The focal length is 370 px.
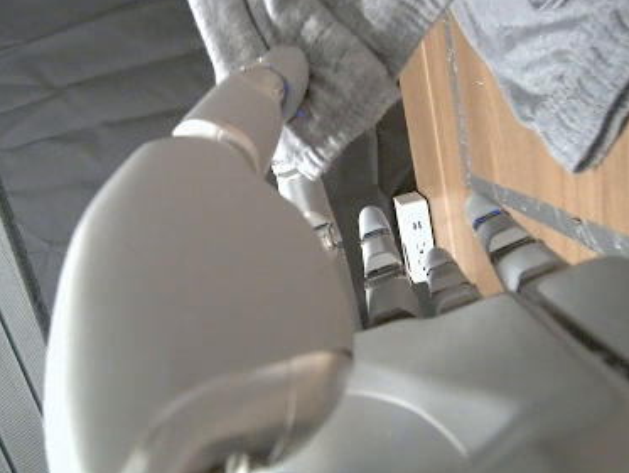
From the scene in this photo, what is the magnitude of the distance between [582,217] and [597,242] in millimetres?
18

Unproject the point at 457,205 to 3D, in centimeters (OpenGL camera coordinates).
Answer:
(19.0, 3.9, -51.9)

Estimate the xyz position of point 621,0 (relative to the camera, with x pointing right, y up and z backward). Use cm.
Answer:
(14.0, 10.0, -18.4)

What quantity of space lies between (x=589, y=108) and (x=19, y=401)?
1.736m

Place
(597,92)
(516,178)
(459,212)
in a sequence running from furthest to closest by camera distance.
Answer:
(459,212) → (516,178) → (597,92)

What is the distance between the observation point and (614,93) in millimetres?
198

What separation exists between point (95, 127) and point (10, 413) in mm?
1161

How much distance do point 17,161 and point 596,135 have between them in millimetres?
876

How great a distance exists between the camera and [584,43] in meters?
0.206

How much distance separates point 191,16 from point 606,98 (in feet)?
2.093

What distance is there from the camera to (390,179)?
28.00 inches

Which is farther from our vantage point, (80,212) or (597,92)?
(80,212)

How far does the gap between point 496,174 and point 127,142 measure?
624mm

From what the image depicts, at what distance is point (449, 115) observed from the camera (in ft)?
1.549

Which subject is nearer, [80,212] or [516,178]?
[516,178]

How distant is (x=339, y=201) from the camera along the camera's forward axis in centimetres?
71.8

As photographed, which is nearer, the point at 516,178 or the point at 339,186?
the point at 516,178

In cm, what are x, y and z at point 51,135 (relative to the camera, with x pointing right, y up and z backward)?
(-50.7, 17.7, -67.8)

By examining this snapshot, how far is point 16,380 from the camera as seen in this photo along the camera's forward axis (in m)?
1.276

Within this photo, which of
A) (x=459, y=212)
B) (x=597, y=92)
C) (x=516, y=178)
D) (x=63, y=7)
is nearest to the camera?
(x=597, y=92)

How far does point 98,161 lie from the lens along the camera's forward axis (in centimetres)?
69.0

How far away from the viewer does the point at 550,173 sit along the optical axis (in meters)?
0.288

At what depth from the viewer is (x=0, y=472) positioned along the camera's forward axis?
119.0 centimetres
